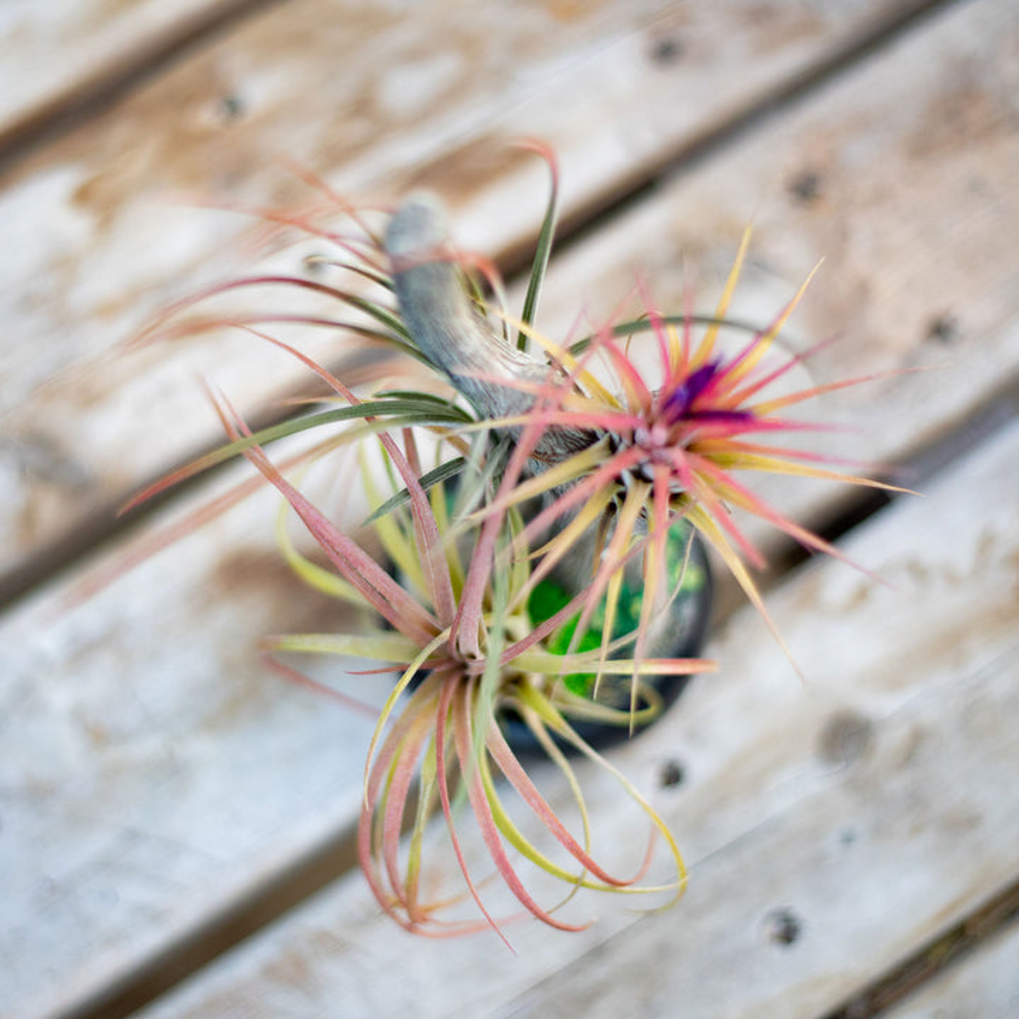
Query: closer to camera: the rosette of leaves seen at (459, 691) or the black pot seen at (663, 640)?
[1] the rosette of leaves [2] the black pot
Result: [1] the rosette of leaves
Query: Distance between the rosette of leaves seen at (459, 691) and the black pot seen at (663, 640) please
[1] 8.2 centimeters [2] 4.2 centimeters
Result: [1] 8.2 centimeters
